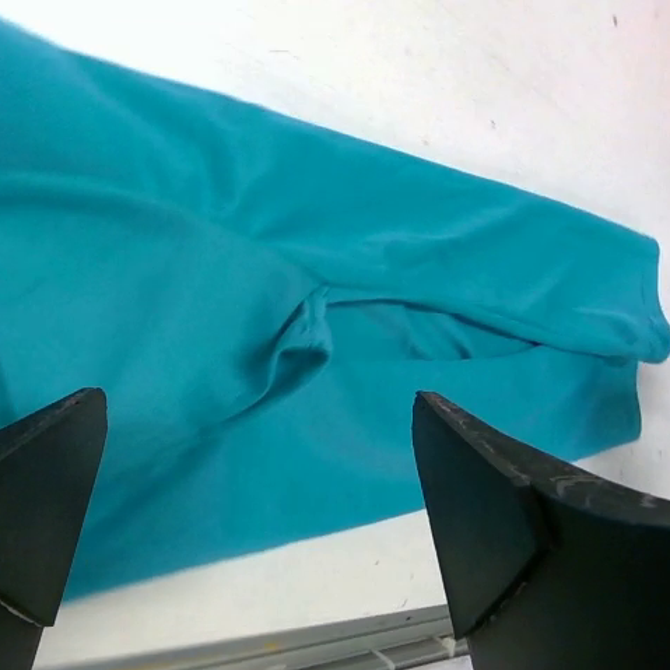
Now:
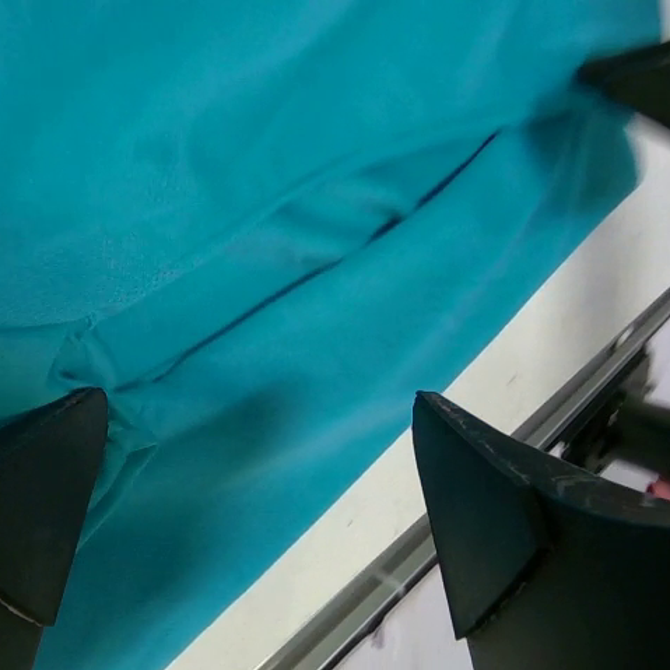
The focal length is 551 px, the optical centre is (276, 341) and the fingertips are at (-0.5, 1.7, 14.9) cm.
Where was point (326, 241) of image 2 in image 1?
[426, 343]
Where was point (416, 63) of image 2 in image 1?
[497, 276]
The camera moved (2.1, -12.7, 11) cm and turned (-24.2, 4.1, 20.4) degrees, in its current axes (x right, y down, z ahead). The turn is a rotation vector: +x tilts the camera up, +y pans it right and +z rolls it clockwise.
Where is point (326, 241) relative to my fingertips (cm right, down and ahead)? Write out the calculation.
Match in image 1: (426, 343)
Lens distortion: small
Without the rotation = (426, 343) rotated by (24.2, -4.1, -20.4) degrees = (345, 50)
Shift in y = 50 - 241 = -191 px
Pixels from centre = 50 - 341 = -291 px
Depth = (focal length × move down - pixels from centre × move ahead) / shift = (551 × (-12.7) - (-291) × 11) / (-191) = (-6997.7 - (-3201)) / (-191) = -3796.7 / (-191) = 19.9 cm
Right of the camera = (x - centre x) × depth / focal length = (326 - 276) × 19.9 / 551 = 1.8 cm
Down from the camera = (y - centre y) × depth / focal length = (241 - 341) × 19.9 / 551 = -3.6 cm
Offset = (right, down, depth) - fingertips = (1.8, -3.6, 19.9) - (-0.5, 1.7, 14.9) = (2.3, -5.3, 5.0) cm
Between the fingers? no
